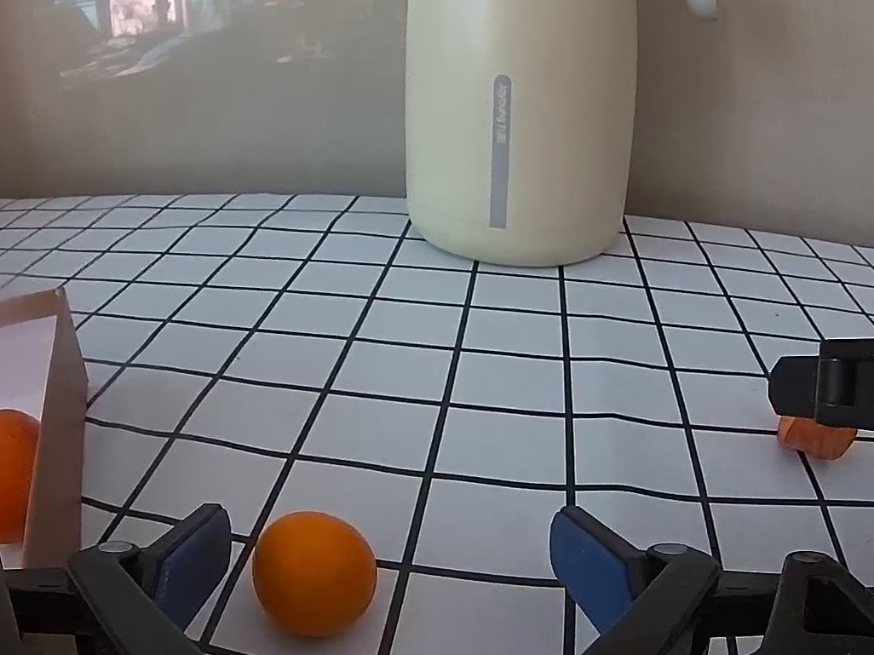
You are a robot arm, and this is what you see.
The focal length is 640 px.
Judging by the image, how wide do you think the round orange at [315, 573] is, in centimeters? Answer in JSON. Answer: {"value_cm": 3.1}
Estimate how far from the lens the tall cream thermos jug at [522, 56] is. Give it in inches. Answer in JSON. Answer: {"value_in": 10.9}
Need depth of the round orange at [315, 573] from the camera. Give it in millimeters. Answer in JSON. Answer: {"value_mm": 142}
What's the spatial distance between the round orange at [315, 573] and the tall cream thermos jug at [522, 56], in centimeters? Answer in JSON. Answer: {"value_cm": 25.2}
